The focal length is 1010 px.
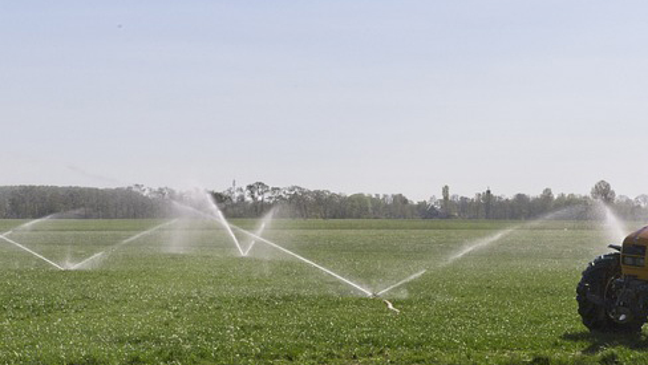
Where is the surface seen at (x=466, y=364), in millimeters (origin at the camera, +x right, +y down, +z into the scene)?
(2060, 2639, 14431)

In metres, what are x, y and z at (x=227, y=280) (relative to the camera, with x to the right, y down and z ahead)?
(-2.97, 3.08, 32.04)

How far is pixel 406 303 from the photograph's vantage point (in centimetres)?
2378

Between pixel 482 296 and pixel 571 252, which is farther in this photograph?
pixel 571 252

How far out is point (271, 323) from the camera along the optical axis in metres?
19.4

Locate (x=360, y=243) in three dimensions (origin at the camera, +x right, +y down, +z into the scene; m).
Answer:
(2.54, 4.24, 70.04)

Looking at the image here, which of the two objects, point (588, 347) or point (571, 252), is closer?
point (588, 347)

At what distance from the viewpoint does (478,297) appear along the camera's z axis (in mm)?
25114

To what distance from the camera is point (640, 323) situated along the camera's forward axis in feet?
55.3

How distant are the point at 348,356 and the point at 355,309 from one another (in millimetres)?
6480

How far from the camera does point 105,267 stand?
40.1m

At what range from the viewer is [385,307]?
22.5 metres

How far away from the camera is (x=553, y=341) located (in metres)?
16.6

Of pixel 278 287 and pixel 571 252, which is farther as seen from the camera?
pixel 571 252

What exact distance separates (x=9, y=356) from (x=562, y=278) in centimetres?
2208

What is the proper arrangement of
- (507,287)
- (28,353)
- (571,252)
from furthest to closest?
1. (571,252)
2. (507,287)
3. (28,353)

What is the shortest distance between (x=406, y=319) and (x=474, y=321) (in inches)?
52.8

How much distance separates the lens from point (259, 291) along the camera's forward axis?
27.4 meters

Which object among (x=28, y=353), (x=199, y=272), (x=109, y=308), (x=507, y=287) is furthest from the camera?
(x=199, y=272)

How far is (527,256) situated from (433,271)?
48.0ft

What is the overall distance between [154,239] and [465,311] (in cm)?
5589

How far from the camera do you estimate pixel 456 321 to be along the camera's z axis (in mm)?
19516

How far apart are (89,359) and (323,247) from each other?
160 feet
